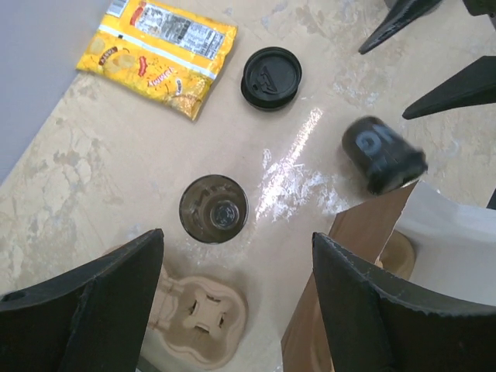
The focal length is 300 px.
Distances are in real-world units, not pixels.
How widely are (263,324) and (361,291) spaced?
400 millimetres

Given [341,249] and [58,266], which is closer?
[341,249]

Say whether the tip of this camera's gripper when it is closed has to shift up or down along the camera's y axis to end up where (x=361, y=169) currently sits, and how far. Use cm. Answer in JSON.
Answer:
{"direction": "up", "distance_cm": 5.0}

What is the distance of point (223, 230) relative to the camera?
0.47 metres

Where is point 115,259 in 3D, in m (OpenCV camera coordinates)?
(-0.047, 0.024, 0.102)

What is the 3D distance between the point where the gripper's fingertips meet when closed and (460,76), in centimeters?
22.7

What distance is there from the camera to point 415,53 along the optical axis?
1.639ft

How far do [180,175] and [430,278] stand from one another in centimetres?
41.1

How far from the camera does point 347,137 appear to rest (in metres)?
0.43

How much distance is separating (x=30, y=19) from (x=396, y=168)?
548 millimetres

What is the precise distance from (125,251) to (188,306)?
1.099 feet

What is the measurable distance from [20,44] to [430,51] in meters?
0.64

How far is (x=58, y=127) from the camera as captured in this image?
0.52 m

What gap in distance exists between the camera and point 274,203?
474mm

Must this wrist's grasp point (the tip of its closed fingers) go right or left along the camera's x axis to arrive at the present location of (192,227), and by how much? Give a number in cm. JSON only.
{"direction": "left", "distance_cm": 7.3}

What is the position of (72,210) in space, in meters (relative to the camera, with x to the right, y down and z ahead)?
(-0.298, 0.036, 0.495)

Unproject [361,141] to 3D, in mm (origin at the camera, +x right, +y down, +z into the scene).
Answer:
(148, -64, 408)

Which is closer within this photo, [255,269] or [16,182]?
[255,269]

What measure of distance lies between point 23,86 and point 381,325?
1.924 ft

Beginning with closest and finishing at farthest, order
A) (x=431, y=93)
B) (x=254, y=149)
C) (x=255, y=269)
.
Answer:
(x=431, y=93)
(x=255, y=269)
(x=254, y=149)

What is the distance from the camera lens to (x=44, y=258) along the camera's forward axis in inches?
19.07

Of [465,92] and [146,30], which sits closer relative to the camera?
[465,92]

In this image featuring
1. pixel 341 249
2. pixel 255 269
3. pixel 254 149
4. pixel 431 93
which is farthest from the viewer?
pixel 254 149

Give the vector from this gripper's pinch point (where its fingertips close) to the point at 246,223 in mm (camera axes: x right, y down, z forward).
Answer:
(-1, 30, 323)

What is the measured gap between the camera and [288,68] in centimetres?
48.3

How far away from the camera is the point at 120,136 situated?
0.51 m

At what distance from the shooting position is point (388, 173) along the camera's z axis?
1.262 feet
